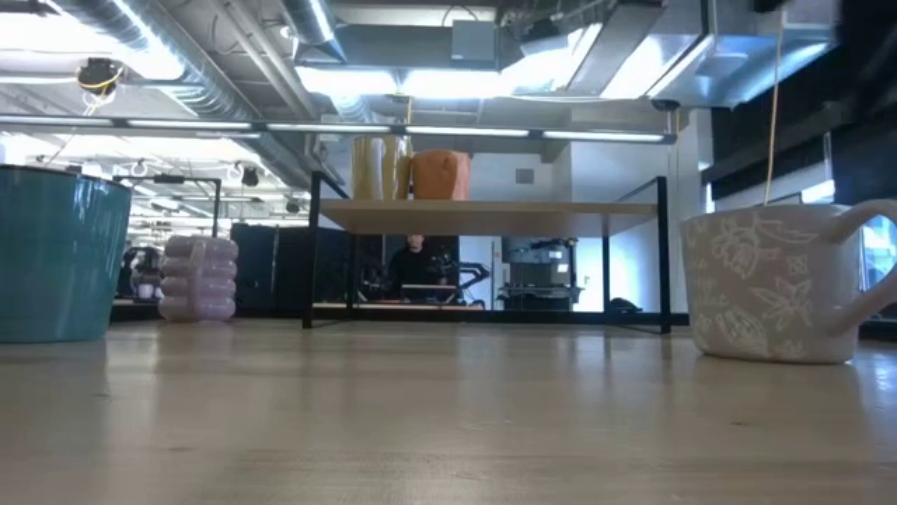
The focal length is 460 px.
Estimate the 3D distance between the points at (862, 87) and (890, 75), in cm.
1.3
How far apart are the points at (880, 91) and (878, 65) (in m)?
0.020
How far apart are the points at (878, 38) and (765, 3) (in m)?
0.113
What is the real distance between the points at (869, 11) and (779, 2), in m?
0.102
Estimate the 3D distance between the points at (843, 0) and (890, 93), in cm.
6.3
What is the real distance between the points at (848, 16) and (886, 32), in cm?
2.1
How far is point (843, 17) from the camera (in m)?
0.243
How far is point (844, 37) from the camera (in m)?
0.243
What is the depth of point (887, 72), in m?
0.262
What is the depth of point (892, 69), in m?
0.261
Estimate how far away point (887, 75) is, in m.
0.261
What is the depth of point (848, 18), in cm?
24.1
